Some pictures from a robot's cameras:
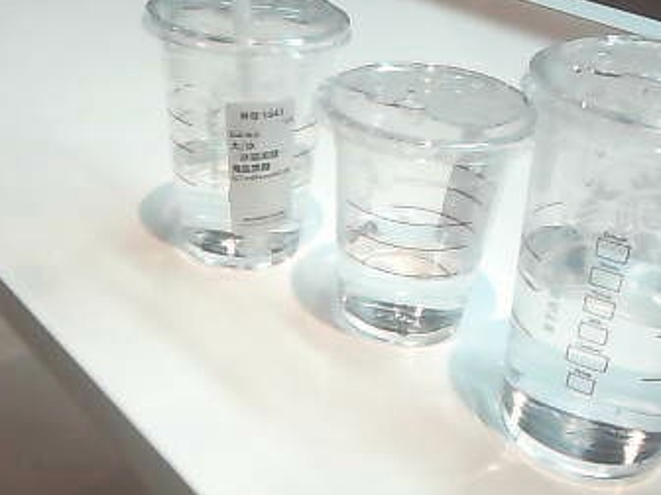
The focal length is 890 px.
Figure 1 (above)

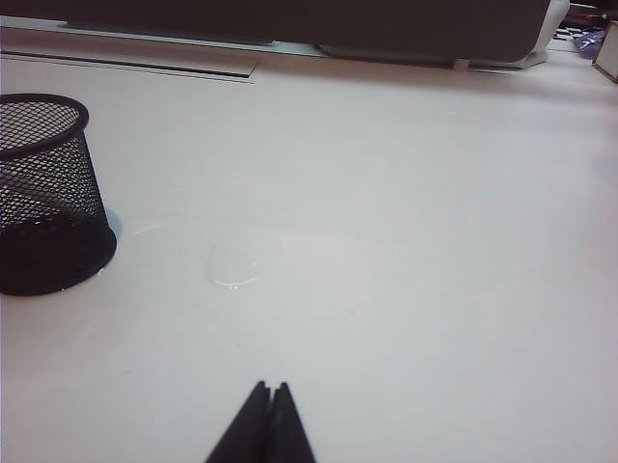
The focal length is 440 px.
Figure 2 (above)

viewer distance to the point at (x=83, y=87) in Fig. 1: 65.5 cm
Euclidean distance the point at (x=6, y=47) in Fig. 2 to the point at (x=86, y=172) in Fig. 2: 55.7 cm
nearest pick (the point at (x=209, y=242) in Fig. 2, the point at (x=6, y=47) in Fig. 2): The point at (x=209, y=242) in Fig. 2
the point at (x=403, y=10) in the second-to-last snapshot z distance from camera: 92.0 cm
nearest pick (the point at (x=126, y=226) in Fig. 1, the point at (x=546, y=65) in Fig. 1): The point at (x=546, y=65) in Fig. 1
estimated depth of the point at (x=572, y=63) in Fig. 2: 79.0 cm
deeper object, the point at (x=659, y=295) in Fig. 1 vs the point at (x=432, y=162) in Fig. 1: The point at (x=432, y=162) in Fig. 1
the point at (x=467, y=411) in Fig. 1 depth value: 36.6 cm
